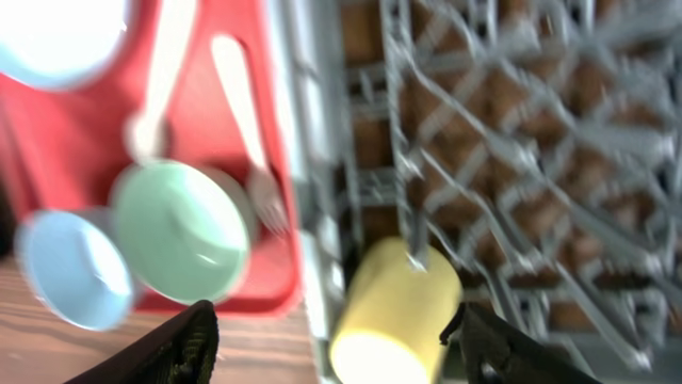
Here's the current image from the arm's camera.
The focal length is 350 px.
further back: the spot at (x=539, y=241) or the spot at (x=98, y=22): the spot at (x=98, y=22)
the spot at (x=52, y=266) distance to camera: 0.34 meters
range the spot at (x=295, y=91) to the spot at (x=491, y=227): 0.17 meters
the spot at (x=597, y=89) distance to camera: 0.21 meters
